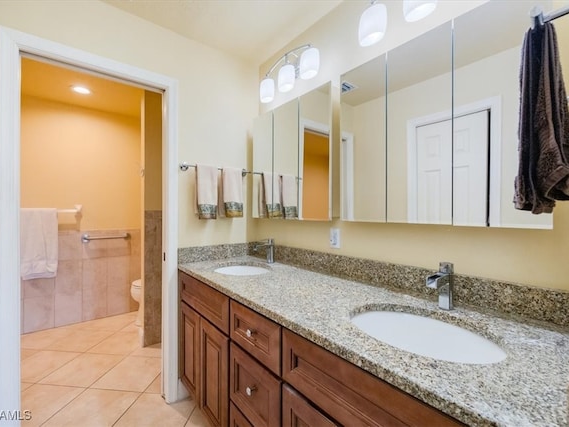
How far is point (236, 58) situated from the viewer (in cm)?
212

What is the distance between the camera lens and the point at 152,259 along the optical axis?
2468 mm

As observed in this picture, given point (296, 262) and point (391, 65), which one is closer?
point (391, 65)

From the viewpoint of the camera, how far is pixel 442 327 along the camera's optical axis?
949 mm

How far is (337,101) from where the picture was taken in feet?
5.21

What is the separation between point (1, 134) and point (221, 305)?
51.4 inches

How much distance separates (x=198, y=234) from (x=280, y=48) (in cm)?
143

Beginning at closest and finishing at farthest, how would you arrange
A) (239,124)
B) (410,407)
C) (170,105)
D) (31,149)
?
(410,407)
(170,105)
(239,124)
(31,149)

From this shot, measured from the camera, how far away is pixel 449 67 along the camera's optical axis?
108cm

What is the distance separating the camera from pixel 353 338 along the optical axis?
76 centimetres

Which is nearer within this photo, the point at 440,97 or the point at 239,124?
the point at 440,97

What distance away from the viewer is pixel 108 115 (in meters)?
3.12

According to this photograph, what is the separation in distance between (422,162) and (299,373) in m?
0.93

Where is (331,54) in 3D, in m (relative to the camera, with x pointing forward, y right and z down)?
(1.62, 0.27, -0.91)

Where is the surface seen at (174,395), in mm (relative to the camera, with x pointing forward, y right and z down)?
(1753, -689, 1139)

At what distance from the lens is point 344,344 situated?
73 cm

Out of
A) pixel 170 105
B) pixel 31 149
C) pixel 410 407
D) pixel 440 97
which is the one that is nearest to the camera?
pixel 410 407

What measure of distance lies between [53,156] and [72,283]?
4.30ft

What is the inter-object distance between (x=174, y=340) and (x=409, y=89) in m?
1.91

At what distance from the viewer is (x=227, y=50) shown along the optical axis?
203 cm

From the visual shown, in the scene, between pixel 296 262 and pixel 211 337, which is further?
pixel 296 262

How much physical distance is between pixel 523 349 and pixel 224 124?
1.95 m

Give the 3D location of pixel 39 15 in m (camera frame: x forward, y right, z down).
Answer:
(1.40, -1.23, -0.99)
